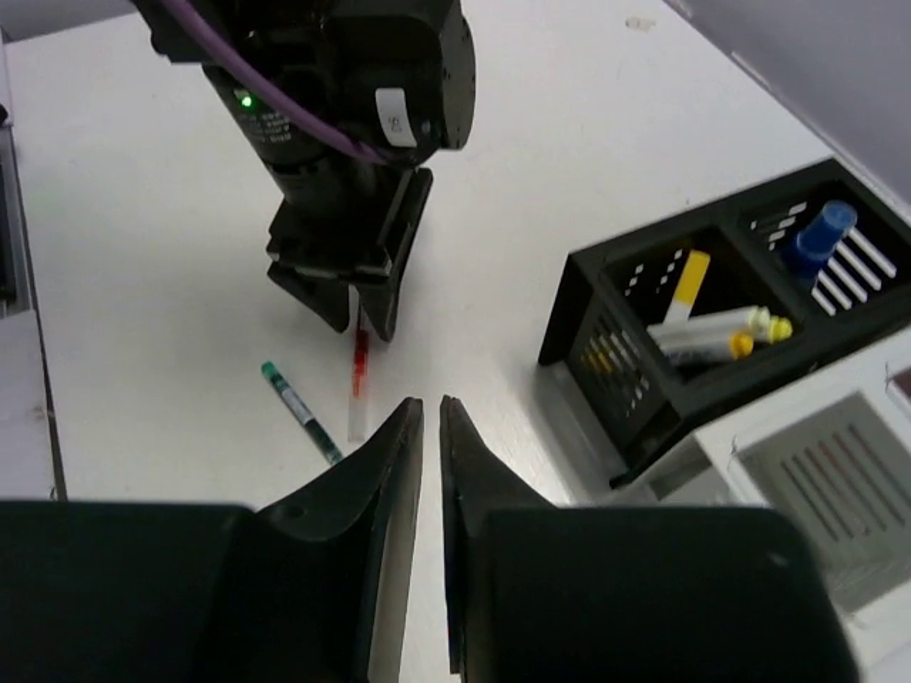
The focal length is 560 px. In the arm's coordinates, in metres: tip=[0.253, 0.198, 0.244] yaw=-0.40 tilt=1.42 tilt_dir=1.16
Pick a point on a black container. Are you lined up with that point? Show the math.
Black container: pixel (618, 283)
Spot straight below the gripper: (440, 563)
Gap right in the image ~ 0.101 m
Gap up in the image ~ 0.134 m
Image right, in the arm's axes = (cos(yaw), sin(yaw)) = (cos(-0.40), sin(-0.40)) = (0.921, -0.389)
Image up, in the arm's axes = (-sin(yaw), cos(yaw)) = (0.389, 0.921)
Move = gap right * image right + gap up * image up = 0.101 * (0.921, -0.389) + 0.134 * (0.389, 0.921) = (0.145, 0.084) m
Target = tip + move = (0.253, 0.198) + (0.145, 0.084) = (0.398, 0.282) m
Length of the move = sqrt(0.145**2 + 0.084**2) = 0.168 m
Lined up (within 0.02 m)? 0.168 >= 0.02, so no
